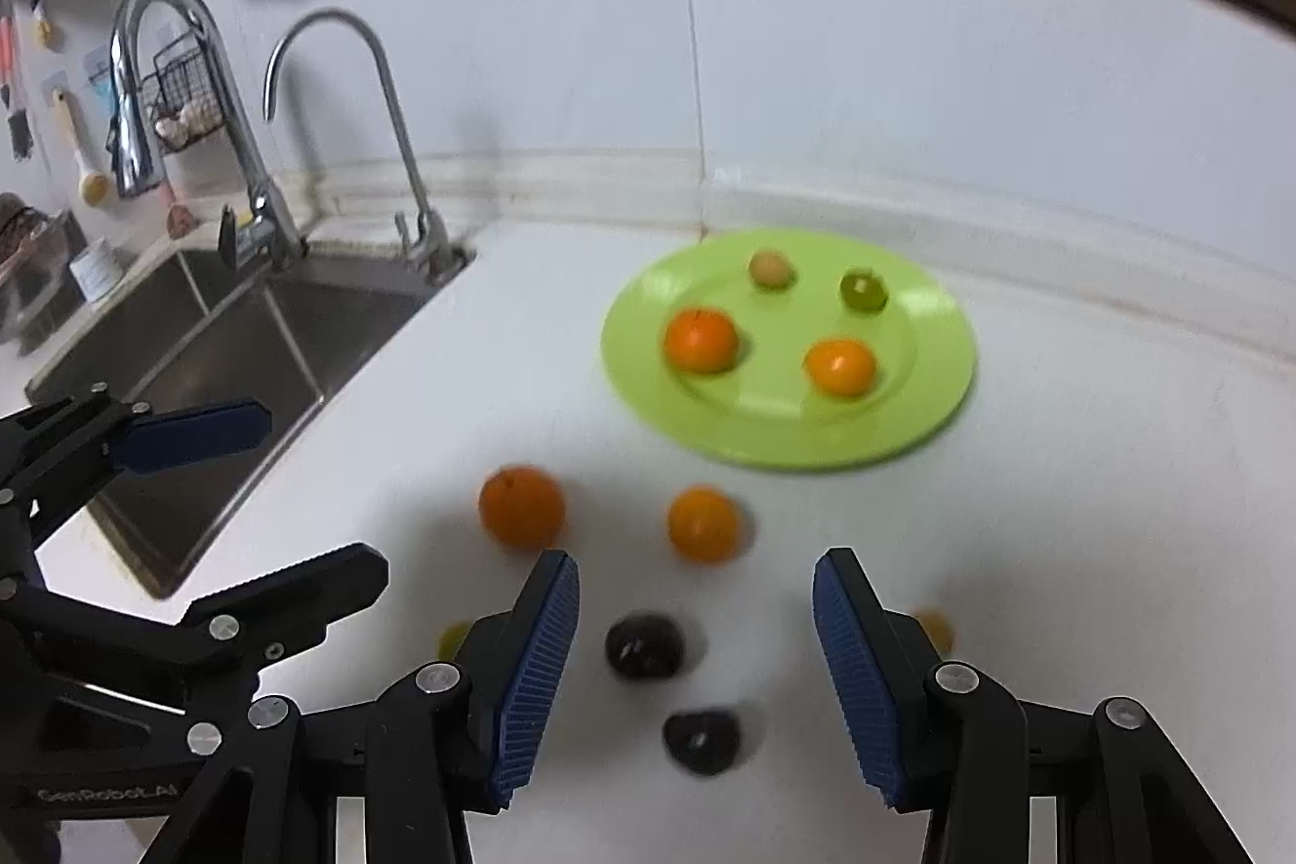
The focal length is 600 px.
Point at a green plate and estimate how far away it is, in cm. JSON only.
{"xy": [754, 414], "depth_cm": 31.4}
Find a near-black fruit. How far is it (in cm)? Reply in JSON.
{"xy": [646, 648], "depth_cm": 20.7}
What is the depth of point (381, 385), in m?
0.366
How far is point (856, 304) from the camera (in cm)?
36.5
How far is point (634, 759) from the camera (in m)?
0.196
